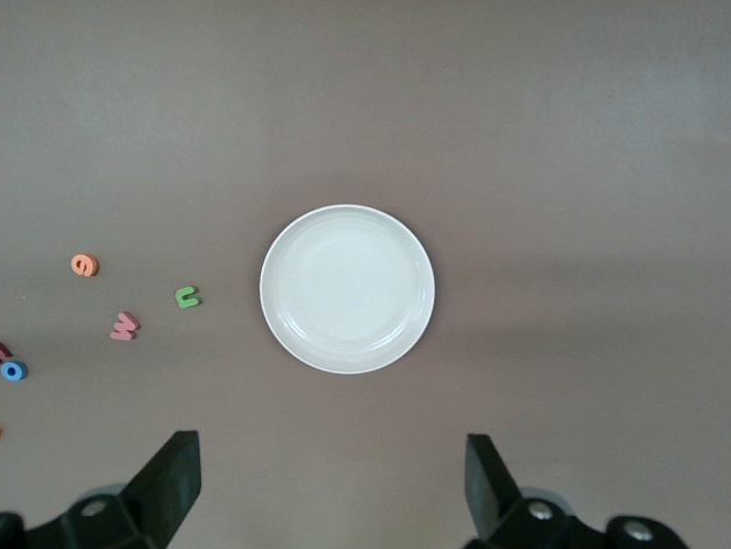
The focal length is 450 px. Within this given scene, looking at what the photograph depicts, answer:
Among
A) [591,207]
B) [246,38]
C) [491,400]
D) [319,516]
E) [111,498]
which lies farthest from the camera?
[319,516]

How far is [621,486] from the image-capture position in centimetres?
58.6

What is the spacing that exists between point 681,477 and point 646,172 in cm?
39.8

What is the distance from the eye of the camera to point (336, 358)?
54.1 centimetres

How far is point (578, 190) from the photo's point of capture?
20.01 inches

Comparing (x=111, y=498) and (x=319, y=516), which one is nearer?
(x=111, y=498)

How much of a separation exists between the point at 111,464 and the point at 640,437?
27.15 inches

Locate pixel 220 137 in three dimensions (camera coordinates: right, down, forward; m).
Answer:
(-0.160, -0.151, 0.501)

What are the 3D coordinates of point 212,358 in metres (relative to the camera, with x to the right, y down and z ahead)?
(-0.189, 0.104, 0.557)

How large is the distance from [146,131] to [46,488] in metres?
0.49

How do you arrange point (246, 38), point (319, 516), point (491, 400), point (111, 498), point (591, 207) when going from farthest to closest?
point (319, 516) > point (491, 400) > point (591, 207) > point (246, 38) > point (111, 498)

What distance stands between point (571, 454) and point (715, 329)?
0.760 ft

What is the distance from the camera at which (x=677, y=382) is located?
0.55 metres

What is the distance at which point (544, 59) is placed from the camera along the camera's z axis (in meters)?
0.48

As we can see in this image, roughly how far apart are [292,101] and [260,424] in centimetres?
39.3

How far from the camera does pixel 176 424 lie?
578 millimetres

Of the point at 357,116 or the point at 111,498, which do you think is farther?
the point at 357,116

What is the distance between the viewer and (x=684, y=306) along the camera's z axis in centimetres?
53.4

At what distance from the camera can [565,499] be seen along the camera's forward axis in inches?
23.30

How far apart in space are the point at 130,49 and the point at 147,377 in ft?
1.24

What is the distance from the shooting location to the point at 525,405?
56.4cm

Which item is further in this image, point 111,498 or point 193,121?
point 193,121

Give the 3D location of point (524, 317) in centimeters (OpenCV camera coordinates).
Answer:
(19.0, 5.2, 54.0)
